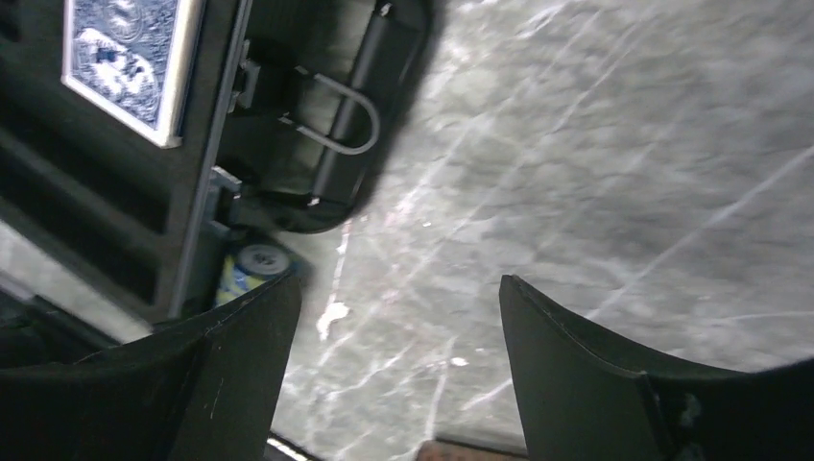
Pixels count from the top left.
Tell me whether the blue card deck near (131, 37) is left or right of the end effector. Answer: Left
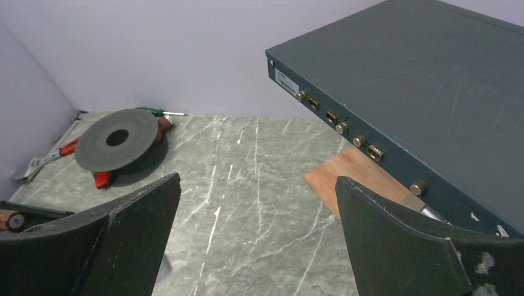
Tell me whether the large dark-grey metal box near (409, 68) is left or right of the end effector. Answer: Right
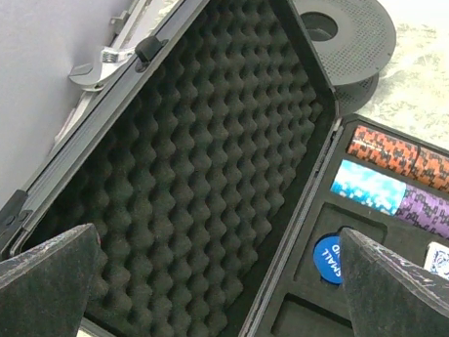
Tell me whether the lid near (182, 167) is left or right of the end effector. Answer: Left
